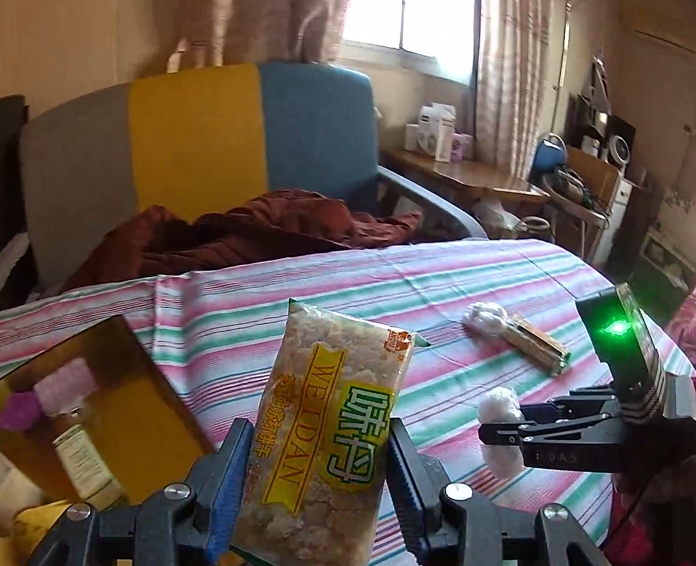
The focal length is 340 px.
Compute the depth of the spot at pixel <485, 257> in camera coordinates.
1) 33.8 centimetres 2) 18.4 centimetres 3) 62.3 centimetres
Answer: 3) 62.3 centimetres
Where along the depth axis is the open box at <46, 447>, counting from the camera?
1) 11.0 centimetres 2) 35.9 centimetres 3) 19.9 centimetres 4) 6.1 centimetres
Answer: 3) 19.9 centimetres
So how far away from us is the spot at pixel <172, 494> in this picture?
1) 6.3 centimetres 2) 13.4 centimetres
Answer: 1) 6.3 centimetres
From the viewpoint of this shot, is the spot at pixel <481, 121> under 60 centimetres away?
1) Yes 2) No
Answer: 2) No
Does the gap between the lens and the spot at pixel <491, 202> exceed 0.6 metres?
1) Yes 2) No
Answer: 1) Yes
